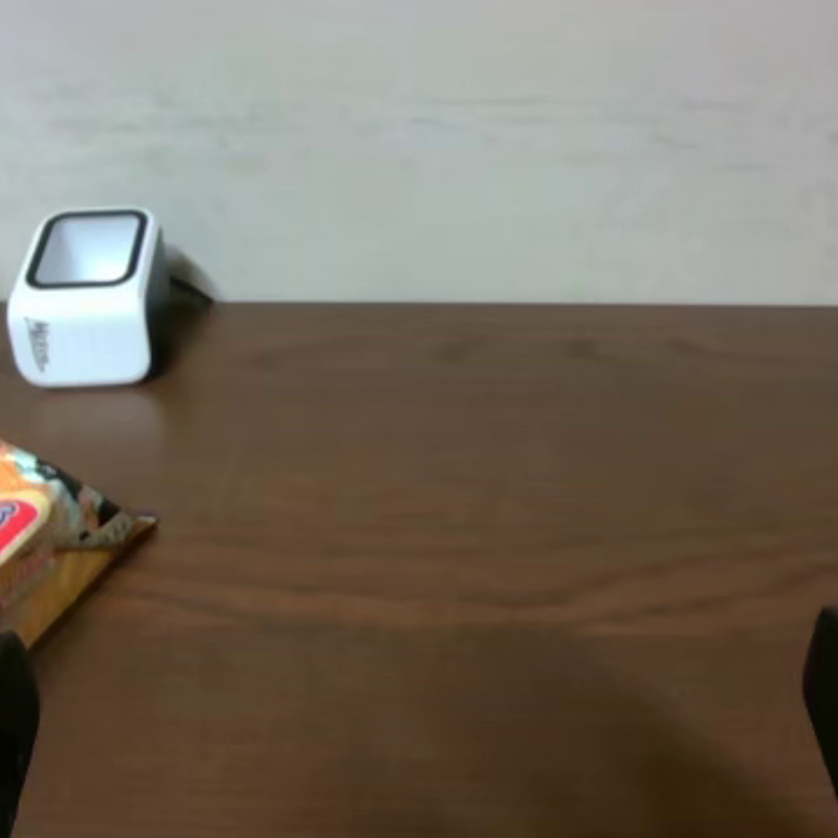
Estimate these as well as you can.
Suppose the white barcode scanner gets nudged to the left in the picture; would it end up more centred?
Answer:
No.
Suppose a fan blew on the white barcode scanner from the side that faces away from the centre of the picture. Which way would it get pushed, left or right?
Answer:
Right.
